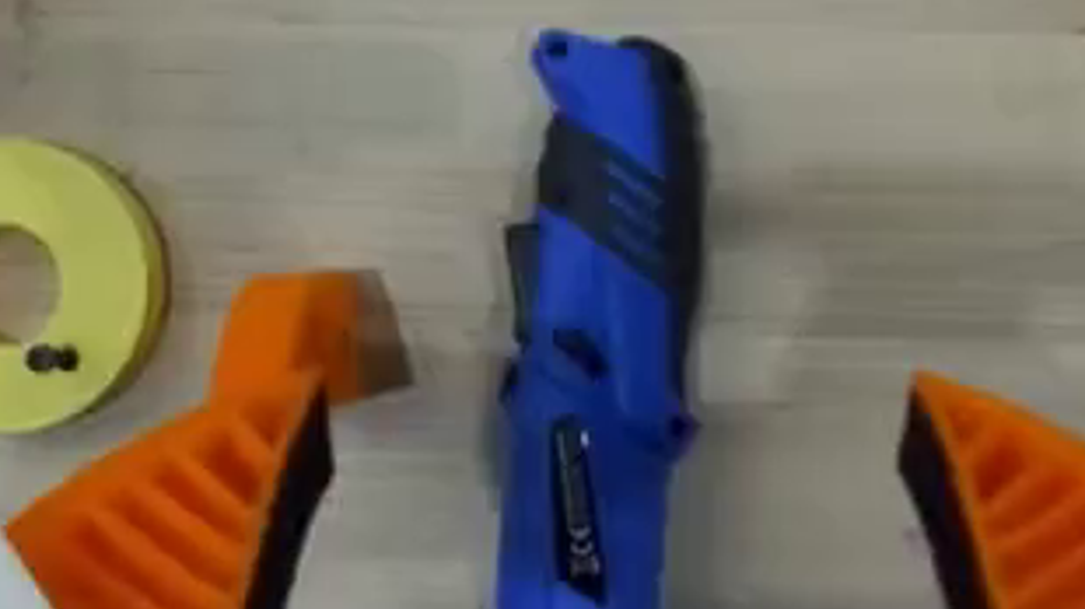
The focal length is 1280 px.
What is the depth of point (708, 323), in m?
0.385
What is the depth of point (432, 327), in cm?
39.0
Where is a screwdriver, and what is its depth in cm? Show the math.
Location: (610, 243)
Edge pixels: (504, 422), (693, 430)
Size in the image = sqrt((693 - 504)^2 + (430 - 422)^2) = 189 px
Real size ≈ 5.3 cm
Depth = focal length * real size / size in the image = 1280 * 5.3 / 189 = 35.9 cm
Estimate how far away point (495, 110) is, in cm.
38.7
